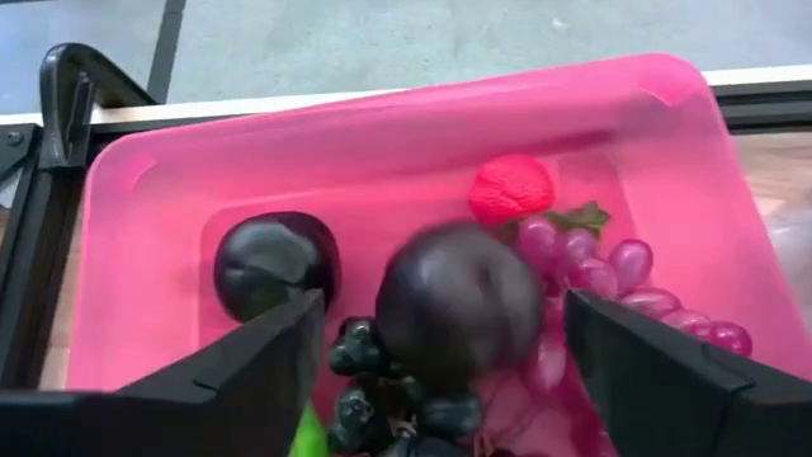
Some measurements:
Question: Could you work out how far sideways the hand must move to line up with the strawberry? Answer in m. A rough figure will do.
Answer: right 0.04

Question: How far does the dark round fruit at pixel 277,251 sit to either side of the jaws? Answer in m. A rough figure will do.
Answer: left 0.06

